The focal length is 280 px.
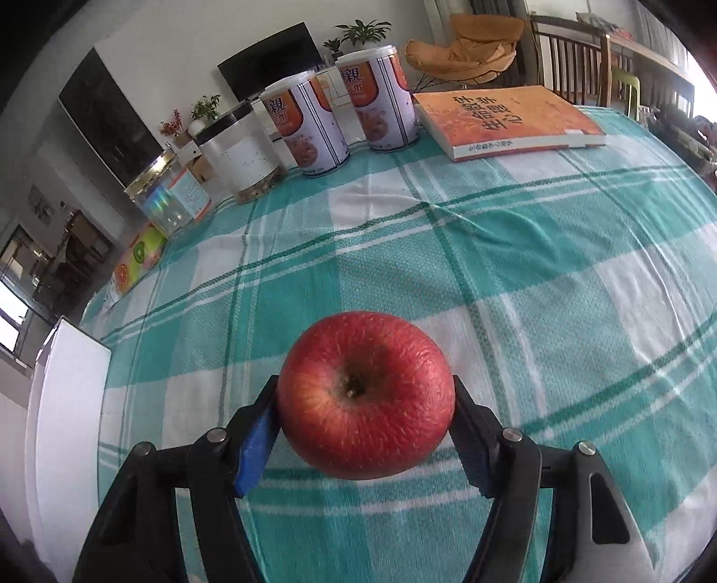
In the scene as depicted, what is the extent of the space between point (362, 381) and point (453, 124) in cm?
26.5

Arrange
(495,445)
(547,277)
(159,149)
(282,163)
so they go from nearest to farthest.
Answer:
(495,445) < (547,277) < (282,163) < (159,149)

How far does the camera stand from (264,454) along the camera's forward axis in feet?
0.27

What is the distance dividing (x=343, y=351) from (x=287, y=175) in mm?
306

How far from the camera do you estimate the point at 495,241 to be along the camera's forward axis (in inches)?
6.63

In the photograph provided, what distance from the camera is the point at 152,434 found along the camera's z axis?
17.7cm

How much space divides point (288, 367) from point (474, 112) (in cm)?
30.5

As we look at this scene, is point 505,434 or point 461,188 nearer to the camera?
point 505,434

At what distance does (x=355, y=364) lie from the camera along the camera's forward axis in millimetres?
90

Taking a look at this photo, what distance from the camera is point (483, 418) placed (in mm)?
83

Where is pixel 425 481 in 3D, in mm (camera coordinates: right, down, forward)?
(30, 84, 112)

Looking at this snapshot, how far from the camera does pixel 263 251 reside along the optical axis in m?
0.24

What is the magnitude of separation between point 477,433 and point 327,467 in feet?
0.17

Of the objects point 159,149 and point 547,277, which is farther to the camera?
point 159,149

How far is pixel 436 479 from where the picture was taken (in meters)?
0.11

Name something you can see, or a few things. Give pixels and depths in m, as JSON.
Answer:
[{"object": "apple", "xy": [364, 394], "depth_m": 0.086}]

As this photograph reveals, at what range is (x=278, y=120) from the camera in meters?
0.23

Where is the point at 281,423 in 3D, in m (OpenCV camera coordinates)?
(-0.030, 0.042, 0.092)
